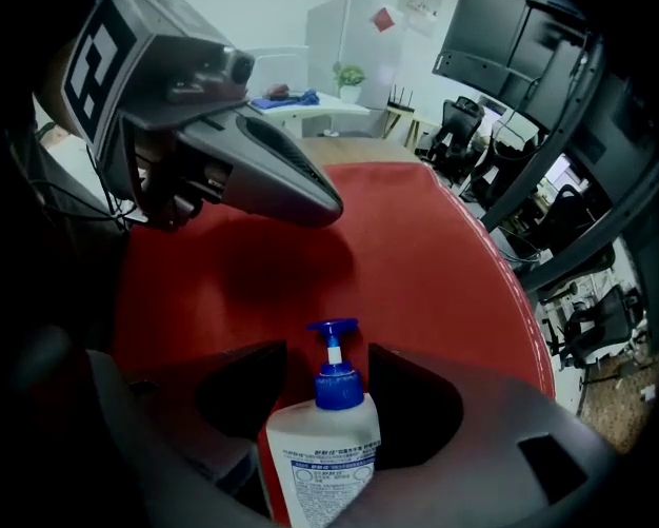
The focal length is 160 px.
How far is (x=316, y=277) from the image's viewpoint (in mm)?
168

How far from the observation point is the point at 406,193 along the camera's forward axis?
9.80 inches

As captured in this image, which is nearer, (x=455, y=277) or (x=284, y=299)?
(x=284, y=299)

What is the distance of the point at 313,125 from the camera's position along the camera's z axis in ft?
3.29

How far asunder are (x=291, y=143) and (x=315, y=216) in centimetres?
6.9

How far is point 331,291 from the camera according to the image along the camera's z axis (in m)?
0.16

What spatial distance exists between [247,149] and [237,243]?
137 mm

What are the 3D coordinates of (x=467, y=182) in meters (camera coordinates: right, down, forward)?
(1.731, -1.005, 1.514)

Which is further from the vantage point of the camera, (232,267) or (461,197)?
(461,197)

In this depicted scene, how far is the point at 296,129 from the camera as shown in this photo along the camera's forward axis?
630 millimetres

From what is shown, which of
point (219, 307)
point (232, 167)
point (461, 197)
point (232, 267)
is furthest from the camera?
point (461, 197)

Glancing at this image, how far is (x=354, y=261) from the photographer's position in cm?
18.0

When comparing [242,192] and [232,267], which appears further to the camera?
[232,267]

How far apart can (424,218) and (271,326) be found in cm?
25.4

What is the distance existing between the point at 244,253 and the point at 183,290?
90 mm

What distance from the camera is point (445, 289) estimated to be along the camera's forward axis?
0.558ft

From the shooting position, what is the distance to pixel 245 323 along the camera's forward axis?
0.465 feet

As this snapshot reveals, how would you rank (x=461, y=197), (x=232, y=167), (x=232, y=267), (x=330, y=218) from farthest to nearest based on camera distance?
(x=461, y=197) → (x=232, y=267) → (x=330, y=218) → (x=232, y=167)

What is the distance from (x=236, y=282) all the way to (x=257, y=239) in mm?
58

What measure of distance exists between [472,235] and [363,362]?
26.5 cm

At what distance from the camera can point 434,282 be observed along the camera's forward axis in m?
0.17

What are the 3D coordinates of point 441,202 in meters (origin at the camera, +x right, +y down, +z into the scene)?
(0.205, -0.111, 0.249)

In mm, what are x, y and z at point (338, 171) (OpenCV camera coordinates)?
(16, -157, 249)
